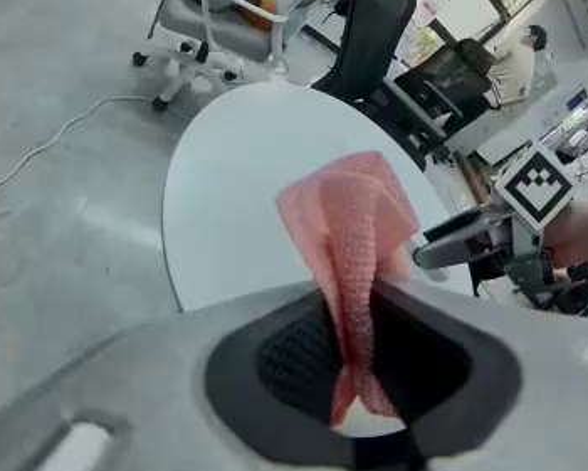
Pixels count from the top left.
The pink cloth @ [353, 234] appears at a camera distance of 9.7 cm.
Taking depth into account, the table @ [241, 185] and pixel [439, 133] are 53.4 cm apart.
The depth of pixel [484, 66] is 108.2 cm.
